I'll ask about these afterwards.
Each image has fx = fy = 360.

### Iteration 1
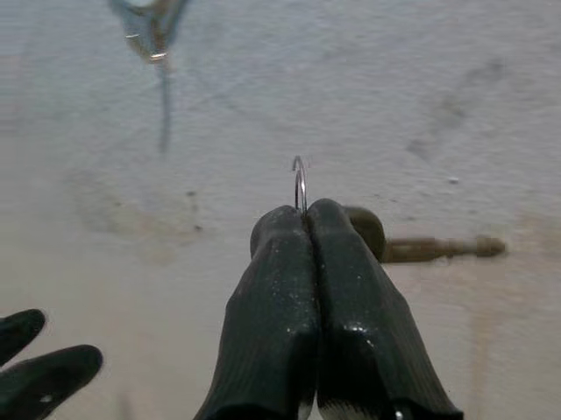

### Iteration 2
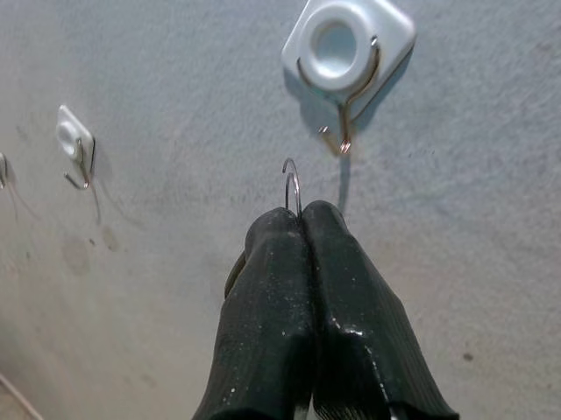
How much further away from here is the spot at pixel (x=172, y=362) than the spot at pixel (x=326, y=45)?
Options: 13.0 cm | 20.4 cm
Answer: 20.4 cm
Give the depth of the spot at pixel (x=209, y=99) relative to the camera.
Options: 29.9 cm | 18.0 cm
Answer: 18.0 cm
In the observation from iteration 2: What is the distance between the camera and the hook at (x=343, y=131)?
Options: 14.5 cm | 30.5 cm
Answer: 14.5 cm
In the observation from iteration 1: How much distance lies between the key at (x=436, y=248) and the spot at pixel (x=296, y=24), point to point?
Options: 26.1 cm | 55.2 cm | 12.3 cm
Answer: 12.3 cm
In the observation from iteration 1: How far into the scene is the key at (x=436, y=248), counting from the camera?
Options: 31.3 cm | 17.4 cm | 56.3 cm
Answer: 17.4 cm
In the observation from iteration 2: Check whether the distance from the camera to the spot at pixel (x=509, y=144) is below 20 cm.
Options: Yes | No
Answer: Yes
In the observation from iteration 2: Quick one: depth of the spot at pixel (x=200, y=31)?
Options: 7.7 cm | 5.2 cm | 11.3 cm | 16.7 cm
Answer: 16.7 cm
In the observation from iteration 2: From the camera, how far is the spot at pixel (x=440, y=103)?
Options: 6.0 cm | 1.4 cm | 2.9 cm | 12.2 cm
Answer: 12.2 cm
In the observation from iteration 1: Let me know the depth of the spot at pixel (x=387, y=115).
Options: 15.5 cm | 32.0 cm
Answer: 15.5 cm
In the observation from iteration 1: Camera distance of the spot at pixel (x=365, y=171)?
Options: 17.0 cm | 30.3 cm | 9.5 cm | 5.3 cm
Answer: 17.0 cm
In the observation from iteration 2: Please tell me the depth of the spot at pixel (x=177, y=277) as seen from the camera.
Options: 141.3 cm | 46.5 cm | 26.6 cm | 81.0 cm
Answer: 26.6 cm
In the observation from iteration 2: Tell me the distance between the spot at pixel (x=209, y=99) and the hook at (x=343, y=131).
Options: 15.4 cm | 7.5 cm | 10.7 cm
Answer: 7.5 cm
